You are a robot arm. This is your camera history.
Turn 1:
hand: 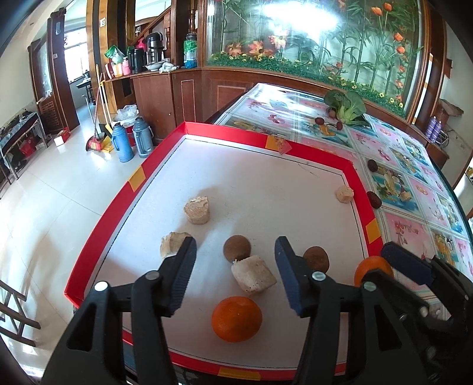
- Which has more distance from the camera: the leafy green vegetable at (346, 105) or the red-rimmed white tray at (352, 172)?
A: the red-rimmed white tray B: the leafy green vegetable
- B
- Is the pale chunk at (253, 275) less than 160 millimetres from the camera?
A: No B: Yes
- B
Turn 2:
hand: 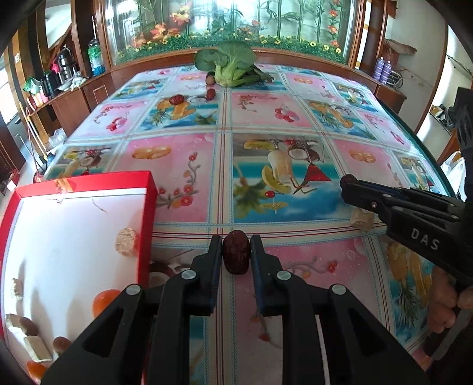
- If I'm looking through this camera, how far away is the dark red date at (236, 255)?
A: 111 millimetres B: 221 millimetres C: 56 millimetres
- A
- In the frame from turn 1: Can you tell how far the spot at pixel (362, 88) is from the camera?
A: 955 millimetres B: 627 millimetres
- A
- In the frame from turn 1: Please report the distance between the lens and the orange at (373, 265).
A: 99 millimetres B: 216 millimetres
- A
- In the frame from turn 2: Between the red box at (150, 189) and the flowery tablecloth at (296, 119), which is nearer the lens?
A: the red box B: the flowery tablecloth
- A
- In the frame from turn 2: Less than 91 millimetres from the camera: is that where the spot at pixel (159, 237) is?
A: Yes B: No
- B
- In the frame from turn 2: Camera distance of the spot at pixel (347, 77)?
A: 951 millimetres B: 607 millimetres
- A
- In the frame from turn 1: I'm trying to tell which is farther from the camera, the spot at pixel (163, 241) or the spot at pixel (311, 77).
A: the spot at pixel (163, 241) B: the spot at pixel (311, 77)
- B
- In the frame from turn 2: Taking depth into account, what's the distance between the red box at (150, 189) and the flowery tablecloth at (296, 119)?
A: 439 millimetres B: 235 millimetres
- B
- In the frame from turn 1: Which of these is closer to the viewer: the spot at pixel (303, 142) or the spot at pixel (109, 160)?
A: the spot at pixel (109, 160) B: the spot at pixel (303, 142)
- B
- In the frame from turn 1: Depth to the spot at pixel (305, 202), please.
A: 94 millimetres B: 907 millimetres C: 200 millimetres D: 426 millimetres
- C
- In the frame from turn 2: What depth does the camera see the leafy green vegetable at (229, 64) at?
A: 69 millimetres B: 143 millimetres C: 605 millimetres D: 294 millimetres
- D
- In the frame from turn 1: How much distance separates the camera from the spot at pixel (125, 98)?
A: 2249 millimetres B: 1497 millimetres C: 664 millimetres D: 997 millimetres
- B
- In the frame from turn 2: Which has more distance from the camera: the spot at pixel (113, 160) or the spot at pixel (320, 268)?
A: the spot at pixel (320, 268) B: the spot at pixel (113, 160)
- B
